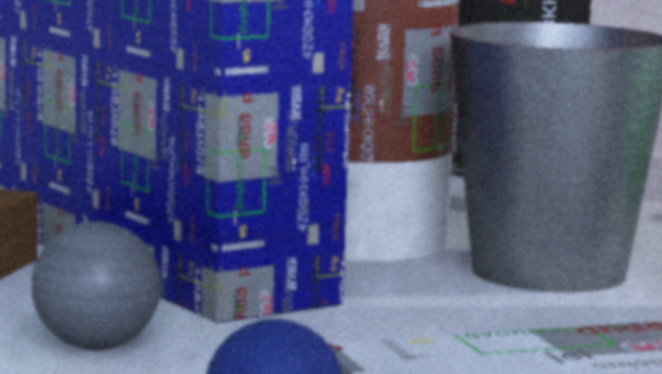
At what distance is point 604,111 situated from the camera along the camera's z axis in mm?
746

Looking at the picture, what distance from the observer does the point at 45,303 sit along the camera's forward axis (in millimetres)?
654

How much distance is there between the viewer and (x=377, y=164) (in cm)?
80.2

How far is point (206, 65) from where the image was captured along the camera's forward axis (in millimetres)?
697

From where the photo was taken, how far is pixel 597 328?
26.24 inches

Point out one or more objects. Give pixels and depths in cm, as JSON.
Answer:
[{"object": "cup", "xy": [556, 147], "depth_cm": 74.8}, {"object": "ball", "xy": [96, 286], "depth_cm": 64.7}]

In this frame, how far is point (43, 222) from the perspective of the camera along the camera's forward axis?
2.665ft

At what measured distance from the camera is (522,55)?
2.432ft

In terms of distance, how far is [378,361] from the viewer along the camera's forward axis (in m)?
0.621
